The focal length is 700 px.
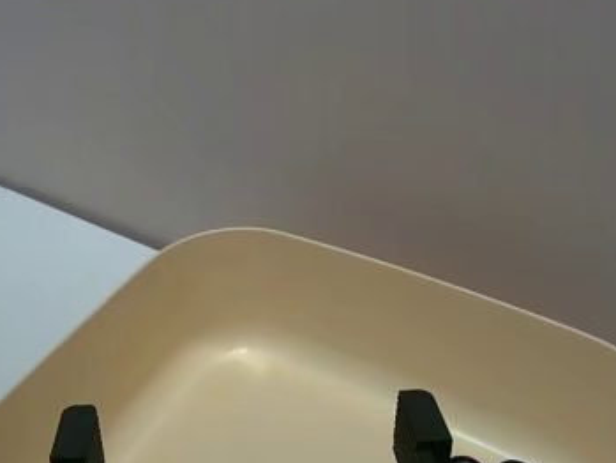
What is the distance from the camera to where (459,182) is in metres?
0.313

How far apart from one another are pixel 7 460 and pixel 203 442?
0.328 ft

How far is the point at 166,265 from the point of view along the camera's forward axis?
34.5 centimetres

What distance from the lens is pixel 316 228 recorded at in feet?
1.252

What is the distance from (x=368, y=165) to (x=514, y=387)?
0.123 m

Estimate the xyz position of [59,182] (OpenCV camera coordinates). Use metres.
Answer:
(-0.180, -0.035, 0.490)

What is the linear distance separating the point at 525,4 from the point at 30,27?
281 millimetres

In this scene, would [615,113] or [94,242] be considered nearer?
[615,113]

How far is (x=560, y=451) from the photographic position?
327mm

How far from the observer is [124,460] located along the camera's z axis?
0.339 m

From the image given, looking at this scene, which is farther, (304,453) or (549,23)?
(304,453)

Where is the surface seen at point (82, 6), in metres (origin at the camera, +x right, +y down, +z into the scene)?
(-0.121, -0.121, 0.368)

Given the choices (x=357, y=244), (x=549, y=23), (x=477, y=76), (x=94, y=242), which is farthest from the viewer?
(x=94, y=242)

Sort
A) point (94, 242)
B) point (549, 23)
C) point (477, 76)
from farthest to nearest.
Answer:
point (94, 242)
point (477, 76)
point (549, 23)

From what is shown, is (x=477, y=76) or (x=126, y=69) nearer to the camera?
(x=477, y=76)

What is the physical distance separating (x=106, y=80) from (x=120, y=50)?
0.027 m

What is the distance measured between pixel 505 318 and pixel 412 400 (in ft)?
0.517

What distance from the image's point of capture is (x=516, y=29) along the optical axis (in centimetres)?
26.0

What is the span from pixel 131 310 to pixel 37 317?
12.5cm

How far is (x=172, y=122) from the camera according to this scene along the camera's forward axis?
0.388m

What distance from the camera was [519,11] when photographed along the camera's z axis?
0.256 metres

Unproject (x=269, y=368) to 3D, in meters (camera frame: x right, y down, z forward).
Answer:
(-0.022, 0.076, 0.382)

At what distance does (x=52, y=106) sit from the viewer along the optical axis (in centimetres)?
43.8
